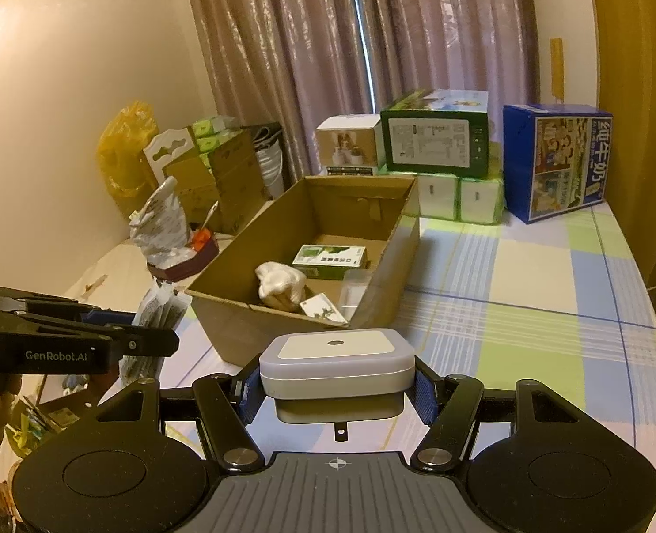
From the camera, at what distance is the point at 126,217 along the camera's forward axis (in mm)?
1594

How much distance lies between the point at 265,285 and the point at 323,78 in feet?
4.914

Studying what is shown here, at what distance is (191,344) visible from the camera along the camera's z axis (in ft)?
1.587

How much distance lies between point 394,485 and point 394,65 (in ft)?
5.487

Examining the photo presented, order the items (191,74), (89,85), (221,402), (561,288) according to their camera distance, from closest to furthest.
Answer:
(221,402), (561,288), (89,85), (191,74)

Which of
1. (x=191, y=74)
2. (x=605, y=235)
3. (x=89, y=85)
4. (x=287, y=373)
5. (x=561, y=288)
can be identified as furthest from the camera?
(x=191, y=74)

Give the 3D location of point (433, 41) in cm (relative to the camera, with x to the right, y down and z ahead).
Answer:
(47.4, -104.9, 121.7)

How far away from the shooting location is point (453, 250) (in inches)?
22.08

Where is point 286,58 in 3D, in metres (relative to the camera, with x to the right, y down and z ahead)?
(-0.228, -1.122, 1.523)

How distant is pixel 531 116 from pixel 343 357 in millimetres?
579

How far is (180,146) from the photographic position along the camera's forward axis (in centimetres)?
152.4

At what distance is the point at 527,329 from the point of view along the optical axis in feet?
1.282

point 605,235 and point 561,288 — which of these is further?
point 605,235

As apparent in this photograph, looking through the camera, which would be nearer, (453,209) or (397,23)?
(453,209)

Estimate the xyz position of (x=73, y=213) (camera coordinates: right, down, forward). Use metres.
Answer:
(-1.302, -0.289, 1.313)

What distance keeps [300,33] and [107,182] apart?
4.150 ft

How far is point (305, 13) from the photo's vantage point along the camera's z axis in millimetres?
1336

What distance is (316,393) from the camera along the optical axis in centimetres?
10.6

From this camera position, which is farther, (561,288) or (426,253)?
(426,253)

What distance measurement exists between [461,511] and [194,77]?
7.661ft

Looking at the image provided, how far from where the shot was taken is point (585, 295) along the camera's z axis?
1.337 ft

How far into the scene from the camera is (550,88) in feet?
2.968

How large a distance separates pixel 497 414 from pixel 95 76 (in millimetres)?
1977
